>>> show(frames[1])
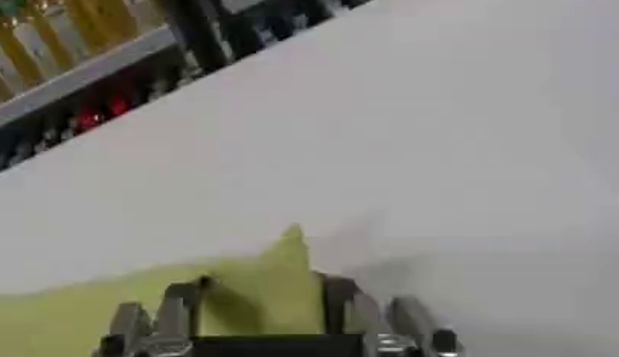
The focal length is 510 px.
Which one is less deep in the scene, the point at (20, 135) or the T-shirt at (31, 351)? the T-shirt at (31, 351)
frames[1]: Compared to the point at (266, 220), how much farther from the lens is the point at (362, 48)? 0.124 m
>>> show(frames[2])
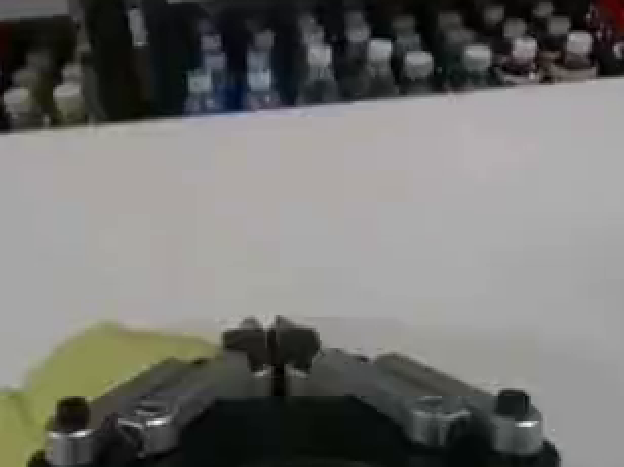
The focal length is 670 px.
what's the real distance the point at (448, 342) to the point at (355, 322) 0.033 m
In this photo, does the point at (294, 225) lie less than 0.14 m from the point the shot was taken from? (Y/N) N
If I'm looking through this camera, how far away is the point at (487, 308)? 0.256 m
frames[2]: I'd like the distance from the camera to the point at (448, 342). 0.244 m
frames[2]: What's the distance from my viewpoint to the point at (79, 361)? 0.237 m
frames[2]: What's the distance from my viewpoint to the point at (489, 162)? 0.330 m
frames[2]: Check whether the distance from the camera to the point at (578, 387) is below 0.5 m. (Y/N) Y
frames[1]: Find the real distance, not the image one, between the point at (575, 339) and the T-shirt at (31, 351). 0.266 m
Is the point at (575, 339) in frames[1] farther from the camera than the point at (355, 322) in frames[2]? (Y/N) N
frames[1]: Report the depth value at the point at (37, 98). 0.945 m
